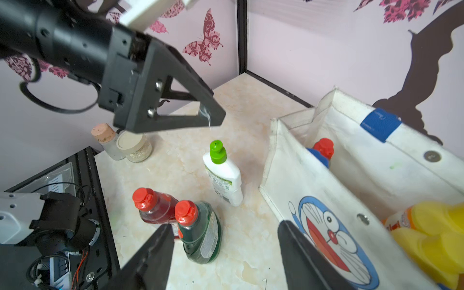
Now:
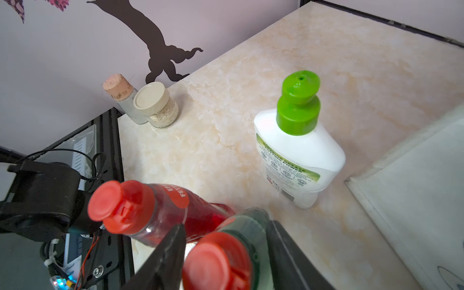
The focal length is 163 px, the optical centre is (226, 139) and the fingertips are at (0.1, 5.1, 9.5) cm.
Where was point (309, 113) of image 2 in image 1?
[221, 155]
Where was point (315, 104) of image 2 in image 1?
[223, 152]
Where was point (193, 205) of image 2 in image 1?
[172, 200]
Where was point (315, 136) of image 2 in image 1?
[226, 163]
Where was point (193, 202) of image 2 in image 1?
[172, 199]
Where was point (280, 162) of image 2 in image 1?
[216, 177]
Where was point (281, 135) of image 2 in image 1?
[213, 164]
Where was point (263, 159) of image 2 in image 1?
[210, 178]
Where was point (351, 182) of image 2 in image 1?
[260, 188]
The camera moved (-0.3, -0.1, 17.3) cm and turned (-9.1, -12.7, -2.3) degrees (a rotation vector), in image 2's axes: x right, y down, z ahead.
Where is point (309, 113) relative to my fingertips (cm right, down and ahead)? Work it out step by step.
Match in image 1: (221, 155)
Lens distortion: small
Without the rotation = (221, 155) rotated by (9.1, 12.7, 2.3) degrees = (257, 130)
Parallax in x = 257 − 309 = -52 px
Pixels from centre = 257 − 226 = 31 px
Depth = (focal length × move right − pixels from centre × move ahead) / parallax = (163 × (-0.3) − 31 × 17.3) / (-52) = (-48.9 − 536.3) / (-52) = -585.2 / (-52) = 11.3 cm
Right of the camera ≈ 5.9 cm
Down from the camera ≈ -1.6 cm
From the fingertips = (right, down, depth) − fingertips = (5.9, -1.6, 11.3) − (0.1, 5.1, 9.5) = (5.8, -6.7, 1.8) cm
Between the fingers? no
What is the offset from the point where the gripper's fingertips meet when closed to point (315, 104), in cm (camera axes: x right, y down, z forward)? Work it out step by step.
Match in image 1: (223, 152)
Lens distortion: small
Without the rotation = (223, 152) rotated by (9.1, 12.7, 2.3) degrees = (260, 127)
Parallax in x = 260 − 315 = -55 px
Pixels from centre = 260 − 226 = 34 px
Depth = (focal length × move right − pixels from centre × move ahead) / parallax = (163 × (-0.3) − 34 × 17.3) / (-55) = (-48.9 − 588.2) / (-55) = -637.1 / (-55) = 11.6 cm
Right of the camera ≈ 6.4 cm
Down from the camera ≈ -2.3 cm
From the fingertips = (right, down, depth) − fingertips = (6.4, -2.3, 11.6) − (0.1, 5.1, 9.5) = (6.3, -7.4, 2.1) cm
Between the fingers? no
